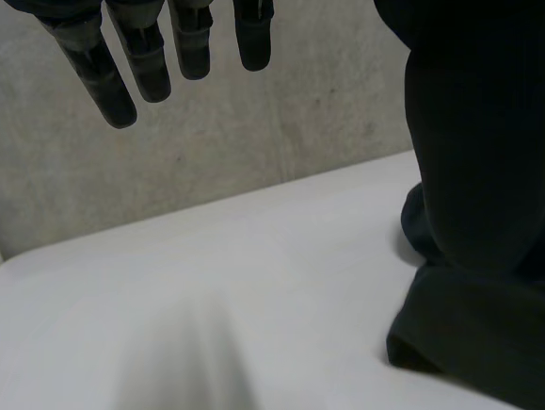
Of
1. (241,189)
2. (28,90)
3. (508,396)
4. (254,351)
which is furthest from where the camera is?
(241,189)

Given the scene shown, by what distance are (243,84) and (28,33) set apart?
37.4cm

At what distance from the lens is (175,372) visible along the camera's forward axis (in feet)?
0.92

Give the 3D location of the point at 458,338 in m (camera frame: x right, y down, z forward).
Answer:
(0.126, 0.090, 0.249)

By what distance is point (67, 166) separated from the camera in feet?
2.21

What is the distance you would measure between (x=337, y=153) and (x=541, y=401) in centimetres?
65.5

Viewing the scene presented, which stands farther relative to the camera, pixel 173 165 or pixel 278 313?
pixel 173 165

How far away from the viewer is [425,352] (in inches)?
9.61

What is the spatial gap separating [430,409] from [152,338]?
0.23 m

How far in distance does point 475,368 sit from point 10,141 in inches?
29.37

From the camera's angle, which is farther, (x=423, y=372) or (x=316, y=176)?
(x=316, y=176)

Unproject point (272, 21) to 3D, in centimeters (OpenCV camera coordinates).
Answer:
(0.0, -35.7, 71.8)

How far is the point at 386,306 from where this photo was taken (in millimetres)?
311

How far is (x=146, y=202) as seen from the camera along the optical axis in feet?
2.39

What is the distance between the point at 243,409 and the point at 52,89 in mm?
638

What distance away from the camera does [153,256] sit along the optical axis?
509mm

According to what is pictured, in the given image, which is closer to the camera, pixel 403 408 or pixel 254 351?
pixel 403 408

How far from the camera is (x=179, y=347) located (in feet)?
1.01

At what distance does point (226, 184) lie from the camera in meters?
0.77

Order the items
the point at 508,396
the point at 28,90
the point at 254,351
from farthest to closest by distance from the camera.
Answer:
the point at 28,90
the point at 254,351
the point at 508,396

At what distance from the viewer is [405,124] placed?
0.85m

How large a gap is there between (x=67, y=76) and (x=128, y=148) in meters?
0.16

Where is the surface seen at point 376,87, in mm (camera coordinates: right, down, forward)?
(228, -257, 812)
